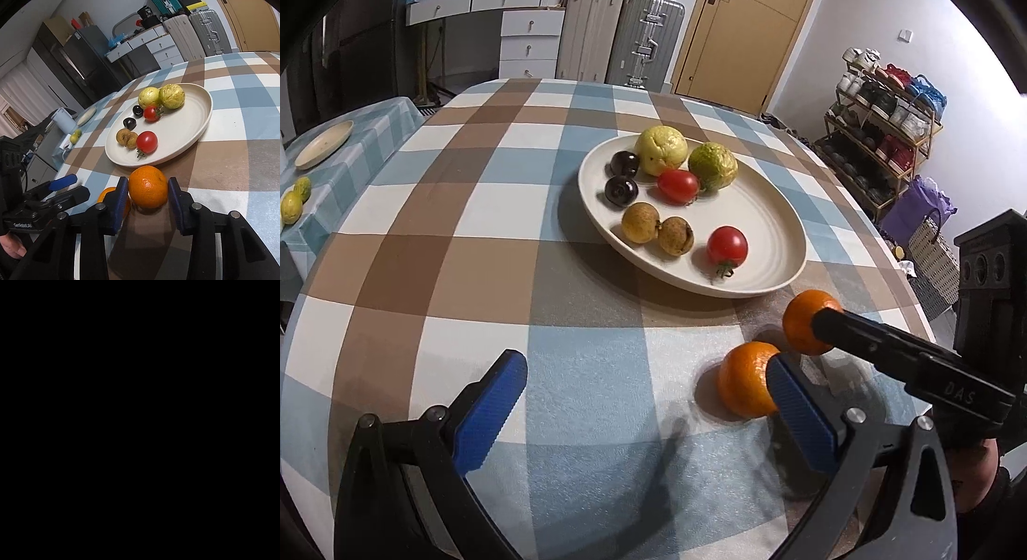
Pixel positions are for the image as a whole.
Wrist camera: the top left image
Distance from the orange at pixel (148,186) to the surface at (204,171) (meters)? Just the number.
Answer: 0.068
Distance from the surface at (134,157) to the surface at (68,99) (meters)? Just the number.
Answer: 3.379
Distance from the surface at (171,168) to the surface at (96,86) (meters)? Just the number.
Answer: 2.517
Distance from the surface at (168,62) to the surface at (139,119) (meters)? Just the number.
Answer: 1.681
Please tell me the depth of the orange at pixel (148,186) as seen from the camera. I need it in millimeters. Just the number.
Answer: 110
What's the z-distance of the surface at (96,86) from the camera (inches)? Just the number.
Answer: 89.5
